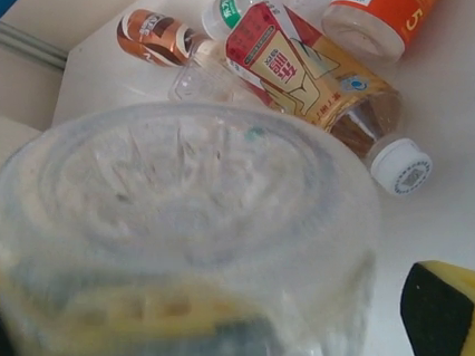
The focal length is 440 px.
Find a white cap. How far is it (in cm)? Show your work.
Location: (401, 167)
Edges: (383, 186), (420, 149)
Apparent size = √((420 - 383)² + (186 - 149)²) = 52 px
Real size ≈ 2.9 cm
Depth = focal length × real size / apparent size = 440 × 2.9 / 52 = 24.5 cm
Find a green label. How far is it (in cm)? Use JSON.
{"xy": [225, 1], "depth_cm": 41.3}
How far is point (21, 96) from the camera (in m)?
0.806
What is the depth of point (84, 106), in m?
0.698
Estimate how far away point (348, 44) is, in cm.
29.1
